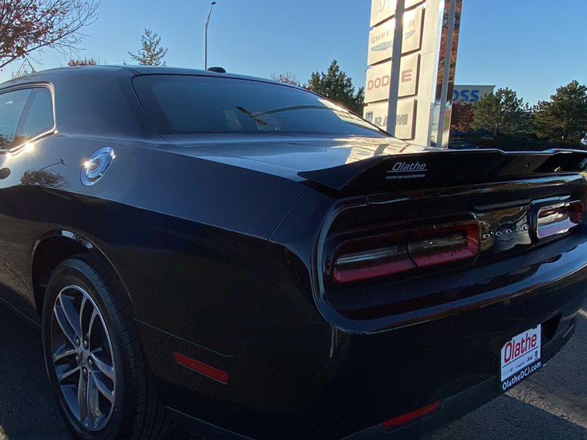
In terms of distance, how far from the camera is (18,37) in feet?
47.4

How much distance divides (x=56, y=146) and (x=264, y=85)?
1.27 meters

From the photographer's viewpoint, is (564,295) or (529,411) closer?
(564,295)

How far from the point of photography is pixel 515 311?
5.88ft

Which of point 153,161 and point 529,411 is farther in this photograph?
point 529,411

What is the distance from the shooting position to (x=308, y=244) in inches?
52.4

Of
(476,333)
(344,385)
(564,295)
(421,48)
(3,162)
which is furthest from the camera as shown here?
(421,48)

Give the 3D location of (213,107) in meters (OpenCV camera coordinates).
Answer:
(-0.37, -0.51, 2.42)

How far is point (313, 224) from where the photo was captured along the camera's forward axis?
1356mm

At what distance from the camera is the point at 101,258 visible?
5.97 ft

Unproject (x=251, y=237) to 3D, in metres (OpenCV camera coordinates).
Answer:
(-0.11, 0.05, 1.38)

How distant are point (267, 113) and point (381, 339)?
58.8 inches

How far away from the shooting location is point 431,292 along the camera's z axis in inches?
61.0

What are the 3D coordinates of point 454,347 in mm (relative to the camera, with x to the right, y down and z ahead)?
(437, 358, 1597)

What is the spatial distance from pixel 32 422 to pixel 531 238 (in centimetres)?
209

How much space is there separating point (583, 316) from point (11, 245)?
375 centimetres

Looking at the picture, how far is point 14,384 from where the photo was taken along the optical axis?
7.97ft

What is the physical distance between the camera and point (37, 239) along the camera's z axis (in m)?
2.10

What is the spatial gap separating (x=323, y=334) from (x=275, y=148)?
0.81m

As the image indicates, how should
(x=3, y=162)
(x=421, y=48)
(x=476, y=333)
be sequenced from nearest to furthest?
(x=476, y=333) < (x=3, y=162) < (x=421, y=48)

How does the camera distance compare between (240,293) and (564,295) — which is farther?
(564,295)

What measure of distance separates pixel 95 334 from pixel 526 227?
62.2 inches

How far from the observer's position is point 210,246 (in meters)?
1.45
